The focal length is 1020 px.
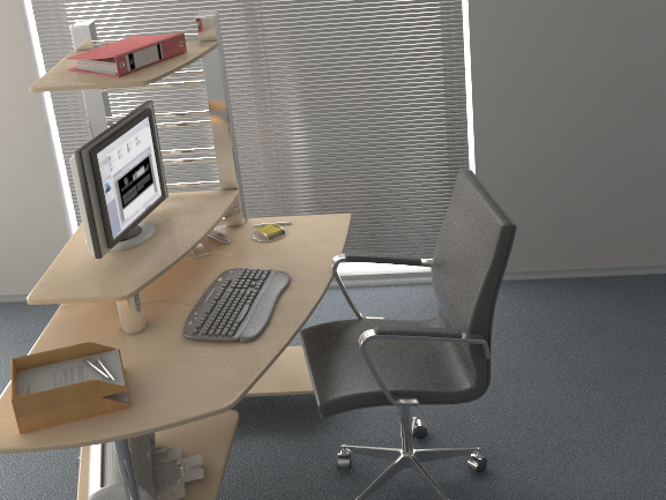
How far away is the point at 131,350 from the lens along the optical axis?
3.22 metres

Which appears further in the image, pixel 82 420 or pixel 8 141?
pixel 8 141

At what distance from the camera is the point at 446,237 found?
3481 millimetres

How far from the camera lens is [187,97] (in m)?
4.77

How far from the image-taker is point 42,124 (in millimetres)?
4807

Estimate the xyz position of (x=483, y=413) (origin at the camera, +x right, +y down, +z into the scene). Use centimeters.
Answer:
(58, 63, 399)

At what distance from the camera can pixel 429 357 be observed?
136 inches

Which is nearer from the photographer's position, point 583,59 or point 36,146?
point 583,59

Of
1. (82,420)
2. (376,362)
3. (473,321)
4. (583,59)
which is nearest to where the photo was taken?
(82,420)

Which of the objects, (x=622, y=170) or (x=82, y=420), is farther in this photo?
(x=622, y=170)

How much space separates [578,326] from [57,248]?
2.54m

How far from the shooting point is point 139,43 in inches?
138

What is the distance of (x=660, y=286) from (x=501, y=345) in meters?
0.89

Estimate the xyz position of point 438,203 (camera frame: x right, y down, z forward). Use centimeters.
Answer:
(50, -22, 490)

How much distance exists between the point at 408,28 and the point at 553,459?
77.9 inches

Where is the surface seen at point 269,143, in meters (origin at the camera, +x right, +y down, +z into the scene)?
(-0.30, -0.50, 4.83)

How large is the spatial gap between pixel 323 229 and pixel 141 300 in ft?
2.87

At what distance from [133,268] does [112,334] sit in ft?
0.74

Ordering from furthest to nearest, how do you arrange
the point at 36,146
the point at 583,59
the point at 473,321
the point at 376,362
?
the point at 36,146
the point at 583,59
the point at 376,362
the point at 473,321

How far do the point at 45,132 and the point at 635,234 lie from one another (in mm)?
2824

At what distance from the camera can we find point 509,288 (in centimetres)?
487

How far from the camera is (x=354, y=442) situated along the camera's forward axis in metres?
3.90

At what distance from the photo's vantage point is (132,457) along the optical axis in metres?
2.97
